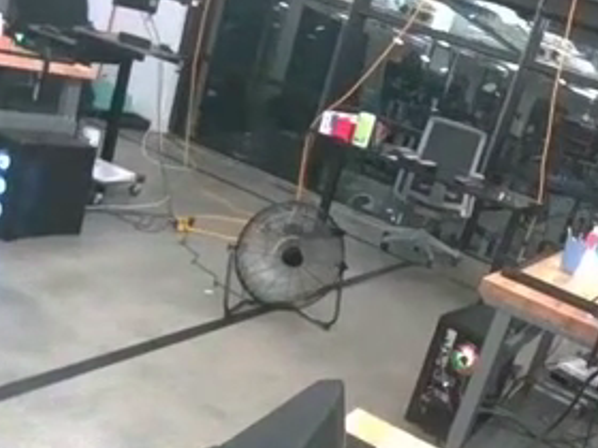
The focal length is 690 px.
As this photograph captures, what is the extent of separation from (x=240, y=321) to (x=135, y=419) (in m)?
1.05

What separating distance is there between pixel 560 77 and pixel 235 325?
280.1cm

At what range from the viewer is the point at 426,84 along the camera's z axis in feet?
16.25

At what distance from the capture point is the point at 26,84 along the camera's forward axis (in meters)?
3.77

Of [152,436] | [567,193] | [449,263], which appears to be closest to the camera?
[152,436]

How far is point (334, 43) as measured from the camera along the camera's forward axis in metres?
5.18

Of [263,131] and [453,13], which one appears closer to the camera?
[453,13]

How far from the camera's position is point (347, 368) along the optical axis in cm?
318.2

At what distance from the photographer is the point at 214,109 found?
564.5 cm

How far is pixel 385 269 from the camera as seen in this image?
15.807 ft

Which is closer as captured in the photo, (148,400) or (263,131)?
(148,400)

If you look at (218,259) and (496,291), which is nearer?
(496,291)

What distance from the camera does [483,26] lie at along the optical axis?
4750mm

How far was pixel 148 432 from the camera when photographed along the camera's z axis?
2.35 m

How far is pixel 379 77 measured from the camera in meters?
5.10

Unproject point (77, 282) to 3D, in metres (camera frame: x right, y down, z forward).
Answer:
(-0.972, 0.274, 3.342)

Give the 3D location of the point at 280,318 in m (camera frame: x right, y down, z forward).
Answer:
(-0.080, 0.483, 3.551)

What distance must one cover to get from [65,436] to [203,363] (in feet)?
2.42

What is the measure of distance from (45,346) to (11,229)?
3.502ft

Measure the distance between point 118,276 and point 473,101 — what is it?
2.68m

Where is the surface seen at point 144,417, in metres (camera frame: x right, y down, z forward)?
(-0.511, 0.656, 2.425)

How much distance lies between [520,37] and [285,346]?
2808 mm

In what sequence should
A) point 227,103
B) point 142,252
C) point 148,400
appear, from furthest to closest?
point 227,103 > point 142,252 > point 148,400
